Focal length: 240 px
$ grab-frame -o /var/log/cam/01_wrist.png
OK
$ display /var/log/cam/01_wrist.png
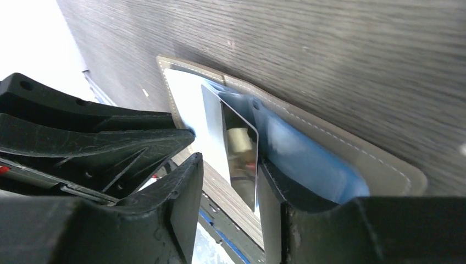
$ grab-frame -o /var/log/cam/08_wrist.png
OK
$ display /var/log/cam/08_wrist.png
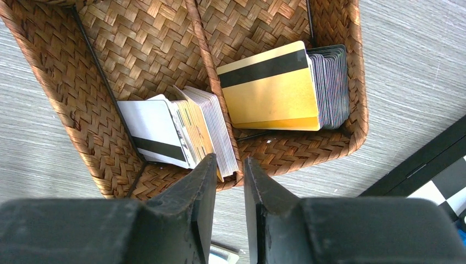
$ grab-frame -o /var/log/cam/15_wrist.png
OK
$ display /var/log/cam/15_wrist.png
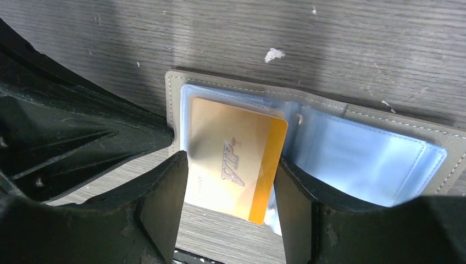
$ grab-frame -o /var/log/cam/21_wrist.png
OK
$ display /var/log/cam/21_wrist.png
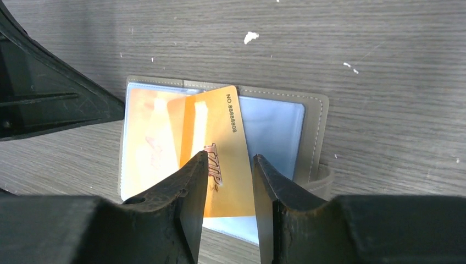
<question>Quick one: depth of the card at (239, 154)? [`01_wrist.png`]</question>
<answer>It's 14.7 cm away.</answer>
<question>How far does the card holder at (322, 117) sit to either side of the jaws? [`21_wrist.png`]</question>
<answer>Should be 5.6 cm to the right.</answer>
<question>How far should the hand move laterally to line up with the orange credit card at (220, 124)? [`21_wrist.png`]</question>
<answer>0.7 cm to the left or so.</answer>
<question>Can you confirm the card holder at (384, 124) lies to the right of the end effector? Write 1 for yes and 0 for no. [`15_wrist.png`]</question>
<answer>1</answer>
